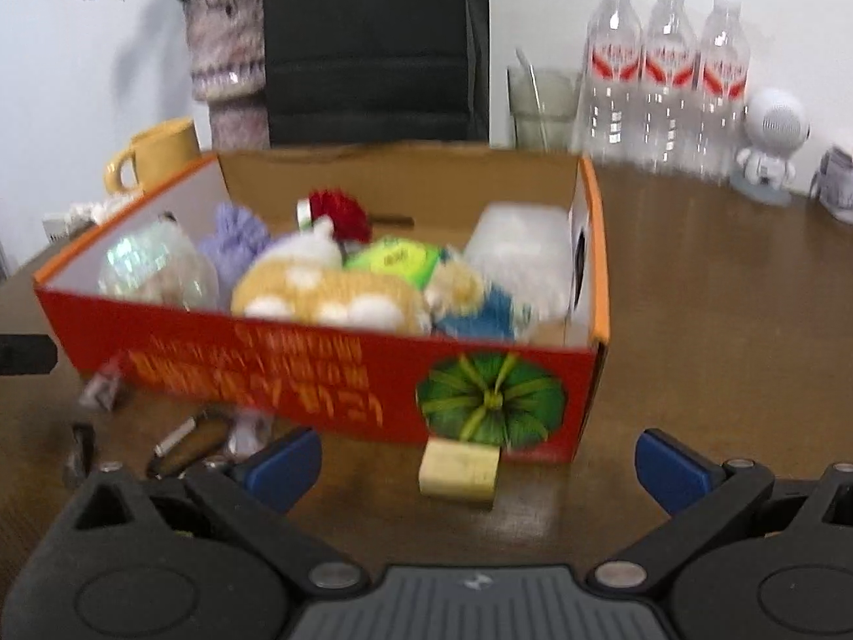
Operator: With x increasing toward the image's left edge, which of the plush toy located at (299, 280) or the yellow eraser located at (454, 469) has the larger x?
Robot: The plush toy
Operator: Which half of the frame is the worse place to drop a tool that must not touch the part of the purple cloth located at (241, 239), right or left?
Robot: Left
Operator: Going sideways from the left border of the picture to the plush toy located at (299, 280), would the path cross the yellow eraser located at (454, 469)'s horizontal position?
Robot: No
